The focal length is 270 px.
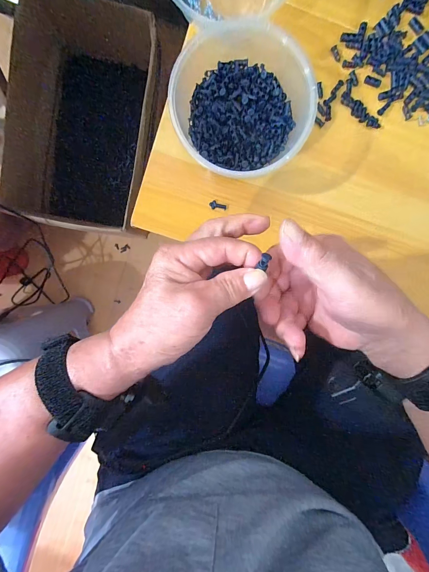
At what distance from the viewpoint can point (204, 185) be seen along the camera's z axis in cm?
32.6

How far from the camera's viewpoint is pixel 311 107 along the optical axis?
267mm

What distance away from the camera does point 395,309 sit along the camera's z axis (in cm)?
18.1

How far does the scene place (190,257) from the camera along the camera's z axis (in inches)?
7.47

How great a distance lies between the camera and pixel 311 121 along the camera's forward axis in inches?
10.57

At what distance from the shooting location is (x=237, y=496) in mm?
229

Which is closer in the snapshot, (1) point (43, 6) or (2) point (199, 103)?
(2) point (199, 103)

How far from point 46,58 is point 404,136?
0.776 m

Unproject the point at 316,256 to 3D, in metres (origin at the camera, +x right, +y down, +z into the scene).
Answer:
(0.064, -0.019, 0.171)

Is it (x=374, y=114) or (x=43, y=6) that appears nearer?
(x=374, y=114)

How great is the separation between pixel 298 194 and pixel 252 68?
0.142m

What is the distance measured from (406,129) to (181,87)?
0.268 meters

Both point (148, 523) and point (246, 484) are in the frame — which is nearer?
point (148, 523)

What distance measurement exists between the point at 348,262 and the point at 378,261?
0.220 metres

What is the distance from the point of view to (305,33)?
1.013 feet

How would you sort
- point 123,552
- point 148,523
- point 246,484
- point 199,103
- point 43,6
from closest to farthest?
point 123,552 → point 148,523 → point 246,484 → point 199,103 → point 43,6

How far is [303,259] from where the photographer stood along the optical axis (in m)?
0.174

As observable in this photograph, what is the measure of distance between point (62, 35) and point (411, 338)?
90.3cm

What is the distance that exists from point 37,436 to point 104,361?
67 mm

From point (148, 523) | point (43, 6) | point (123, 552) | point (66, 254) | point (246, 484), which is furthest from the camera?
point (66, 254)

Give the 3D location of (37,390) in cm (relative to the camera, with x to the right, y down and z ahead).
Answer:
(-11.9, 7.1, 18.3)

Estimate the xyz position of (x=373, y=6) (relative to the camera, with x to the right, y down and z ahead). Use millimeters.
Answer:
(180, -316, 306)

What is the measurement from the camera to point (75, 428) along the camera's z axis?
0.629 feet
